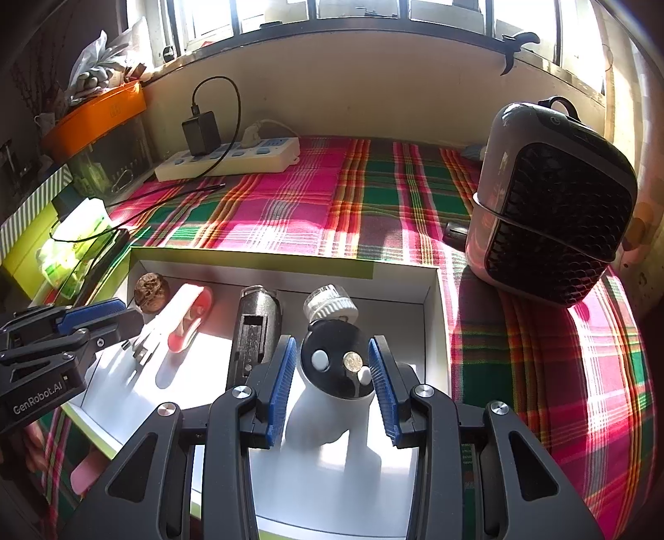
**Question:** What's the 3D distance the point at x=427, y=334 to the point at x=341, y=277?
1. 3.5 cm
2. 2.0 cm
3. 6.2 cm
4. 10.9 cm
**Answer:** 3

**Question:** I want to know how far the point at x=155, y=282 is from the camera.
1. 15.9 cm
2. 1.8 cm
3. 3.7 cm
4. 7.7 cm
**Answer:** 1

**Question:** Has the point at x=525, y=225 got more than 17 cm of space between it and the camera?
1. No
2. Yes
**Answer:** 1

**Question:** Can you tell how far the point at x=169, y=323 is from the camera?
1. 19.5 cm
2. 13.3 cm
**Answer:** 2

